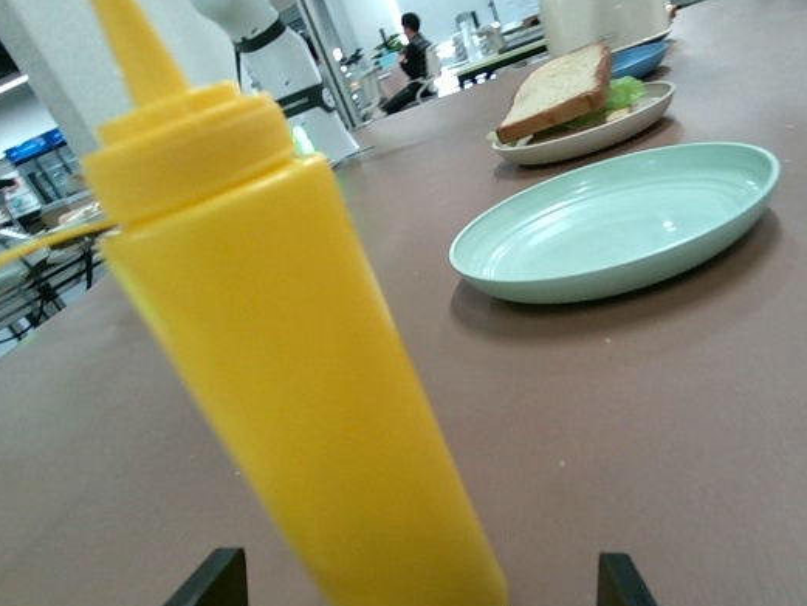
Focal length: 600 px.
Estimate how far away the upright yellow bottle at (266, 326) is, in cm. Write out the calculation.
True span ≈ 4.3 cm
Edge pixels: (182, 381), (367, 262)
Span in the image = sqrt((367 - 182)^2 + (381 - 262)^2) = 220 px
Depth = focal length * true span / span in the image = 600 * 4.3 / 220 = 11.7 cm
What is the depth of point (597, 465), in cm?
21.1
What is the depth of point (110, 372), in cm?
50.7
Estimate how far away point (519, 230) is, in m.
0.428
